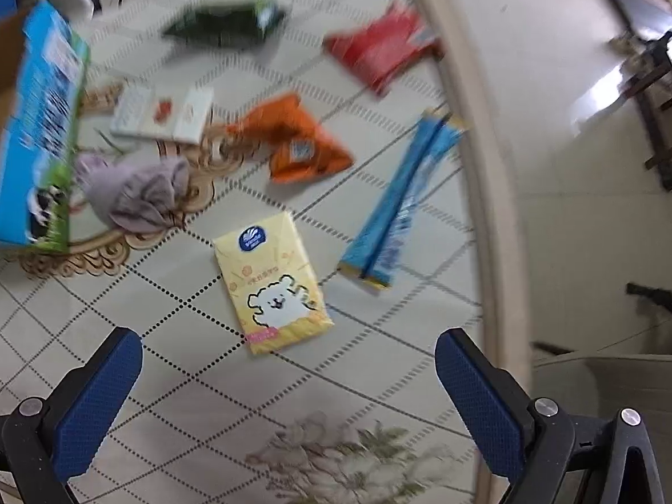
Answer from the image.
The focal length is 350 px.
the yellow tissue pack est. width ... 7 centimeters
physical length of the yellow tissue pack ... 11 centimeters
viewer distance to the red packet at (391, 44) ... 30 centimeters
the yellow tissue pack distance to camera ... 30 centimeters
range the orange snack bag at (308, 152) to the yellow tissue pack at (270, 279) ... 12 centimeters
